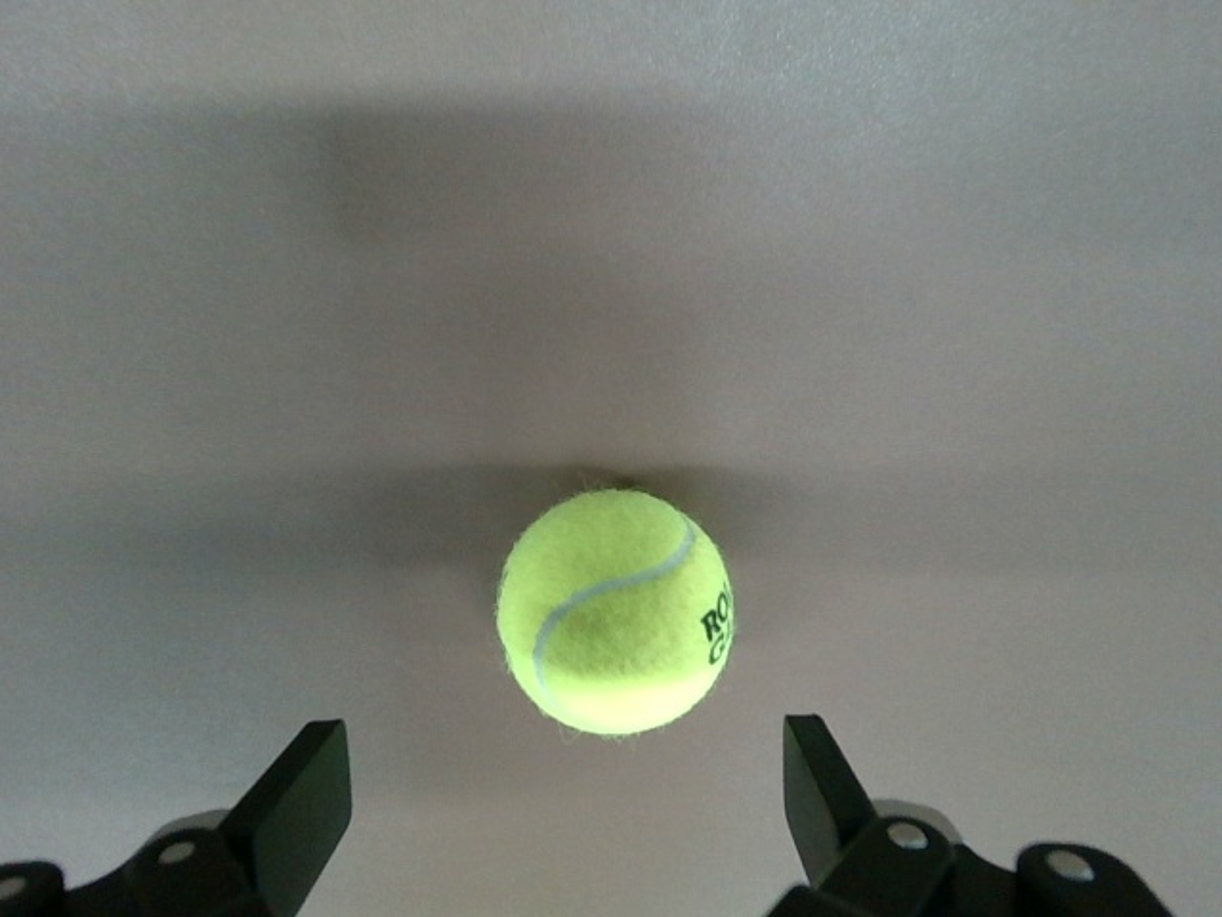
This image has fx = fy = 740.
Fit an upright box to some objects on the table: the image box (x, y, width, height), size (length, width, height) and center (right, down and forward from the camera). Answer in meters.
- yellow tennis ball: [496, 489, 239, 247]; [0.061, 0.051, 0.058]; [0.001, 0.036, 0.209] m

